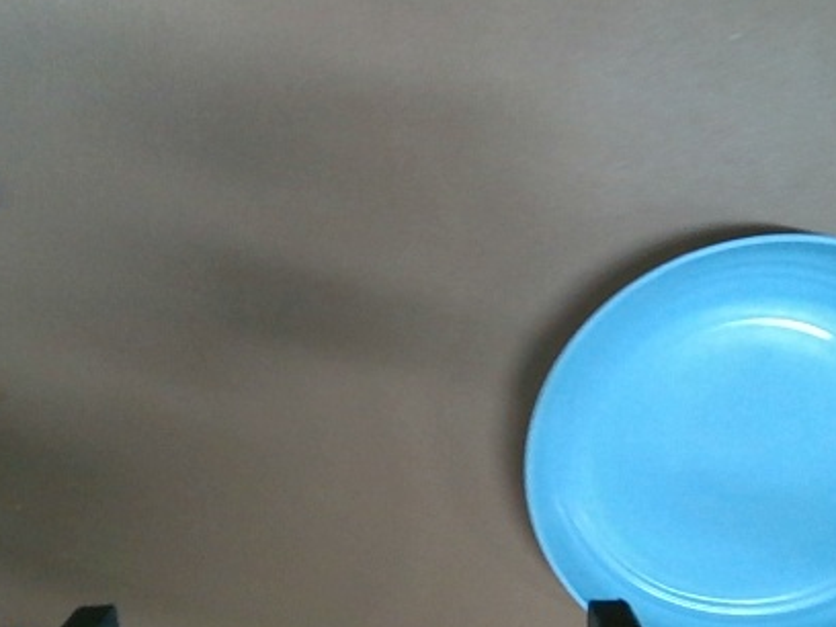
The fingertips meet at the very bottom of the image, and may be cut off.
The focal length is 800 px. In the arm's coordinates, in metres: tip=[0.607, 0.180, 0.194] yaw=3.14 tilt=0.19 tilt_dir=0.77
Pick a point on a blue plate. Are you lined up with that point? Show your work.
Blue plate: at (779, 443)
Going straight down, the gripper lands at: (440, 350)
Gap right in the image ~ 0.147 m
Gap up in the image ~ -0.037 m
Image right, in the arm's axes = (cos(yaw), sin(yaw)) = (cos(3.14), sin(3.14)) = (-1.000, 0.002)
Image up, in the arm's axes = (-sin(yaw), cos(yaw)) = (-0.002, -1.000)
Move = gap right * image right + gap up * image up = 0.147 * (-1.000, 0.002) + (-0.037) * (-0.002, -1.000) = (-0.147, 0.037) m
New position = tip + move = (0.607, 0.180) + (-0.147, 0.037) = (0.460, 0.217) m
Distance to move = sqrt((-0.147)**2 + 0.037**2) = 0.152 m
Lined up (within 0.02 m)? 0.152 >= 0.02, so no
